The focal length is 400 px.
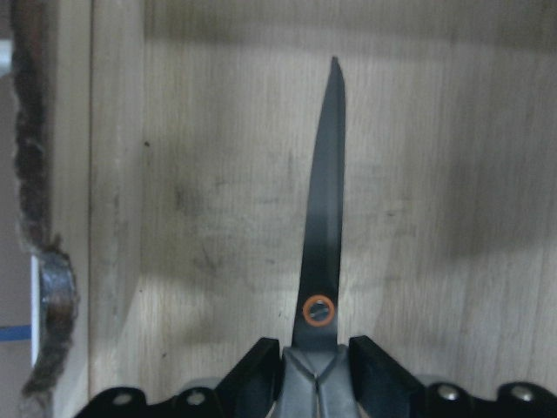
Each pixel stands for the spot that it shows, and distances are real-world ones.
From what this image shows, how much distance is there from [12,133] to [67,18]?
3.6 centimetres

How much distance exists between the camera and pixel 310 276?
5.54 inches

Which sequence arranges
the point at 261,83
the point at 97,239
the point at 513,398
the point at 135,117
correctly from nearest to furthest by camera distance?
1. the point at 513,398
2. the point at 97,239
3. the point at 135,117
4. the point at 261,83

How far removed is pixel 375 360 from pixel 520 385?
4.2cm

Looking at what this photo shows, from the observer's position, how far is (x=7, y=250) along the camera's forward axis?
26.9cm

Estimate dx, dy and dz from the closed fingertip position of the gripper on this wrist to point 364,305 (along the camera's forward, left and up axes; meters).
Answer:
(0.036, -0.028, 0.011)

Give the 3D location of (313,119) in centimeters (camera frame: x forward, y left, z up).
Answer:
(18.5, -1.4, 4.1)

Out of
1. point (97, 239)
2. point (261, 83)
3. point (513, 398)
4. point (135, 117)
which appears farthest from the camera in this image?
point (261, 83)

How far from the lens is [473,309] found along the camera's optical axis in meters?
0.20

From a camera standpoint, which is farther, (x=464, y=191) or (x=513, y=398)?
(x=464, y=191)

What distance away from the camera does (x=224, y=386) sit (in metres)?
0.12

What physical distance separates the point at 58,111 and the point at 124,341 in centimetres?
9.0

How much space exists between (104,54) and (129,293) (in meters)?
0.09

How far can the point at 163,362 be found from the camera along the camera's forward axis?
0.19m

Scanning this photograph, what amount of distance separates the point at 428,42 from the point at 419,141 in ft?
0.15

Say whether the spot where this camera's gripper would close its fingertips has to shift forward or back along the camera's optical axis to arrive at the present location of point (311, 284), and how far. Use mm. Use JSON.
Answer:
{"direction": "back", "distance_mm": 20}

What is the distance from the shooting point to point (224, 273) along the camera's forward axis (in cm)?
18.7

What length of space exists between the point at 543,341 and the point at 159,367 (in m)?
0.20

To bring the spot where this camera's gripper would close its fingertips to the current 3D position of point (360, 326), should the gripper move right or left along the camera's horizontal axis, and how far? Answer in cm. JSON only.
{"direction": "right", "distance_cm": 2.7}

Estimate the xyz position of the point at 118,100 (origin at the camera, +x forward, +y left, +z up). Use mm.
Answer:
(140, 57, 37)

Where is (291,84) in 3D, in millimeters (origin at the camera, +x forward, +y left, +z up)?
(182, -4, 56)

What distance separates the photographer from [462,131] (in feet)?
0.64

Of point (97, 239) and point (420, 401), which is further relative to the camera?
point (97, 239)

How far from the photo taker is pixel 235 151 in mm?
182

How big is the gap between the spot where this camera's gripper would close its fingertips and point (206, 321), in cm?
5.5

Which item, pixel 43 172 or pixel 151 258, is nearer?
pixel 43 172

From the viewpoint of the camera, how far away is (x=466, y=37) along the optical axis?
0.19 meters
